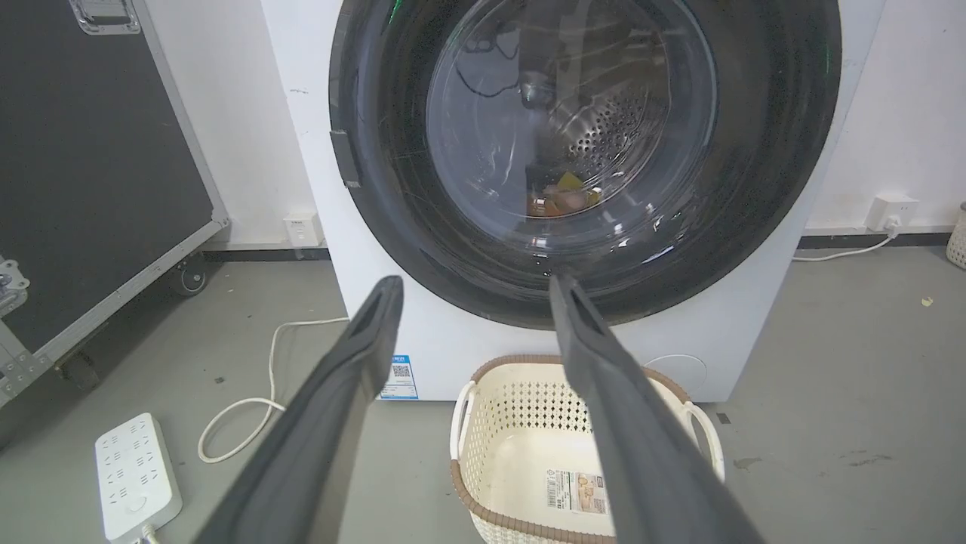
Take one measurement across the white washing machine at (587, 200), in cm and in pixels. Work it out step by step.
Actual span: about 59.9 cm
Endpoints: (315, 200), (812, 200)
Apparent span = 812 - 315 = 497 px
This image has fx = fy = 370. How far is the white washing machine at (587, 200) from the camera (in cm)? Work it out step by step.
Distance = focal length * actual span / apparent span = 370 * 59.9 / 497 = 44.6 cm
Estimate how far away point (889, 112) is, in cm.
84.7
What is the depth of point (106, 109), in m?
0.75
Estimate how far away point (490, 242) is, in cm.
47.4
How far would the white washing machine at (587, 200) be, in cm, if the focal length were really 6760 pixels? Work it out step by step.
Distance = focal length * actual span / apparent span = 6760 * 59.9 / 497 = 814.7 cm
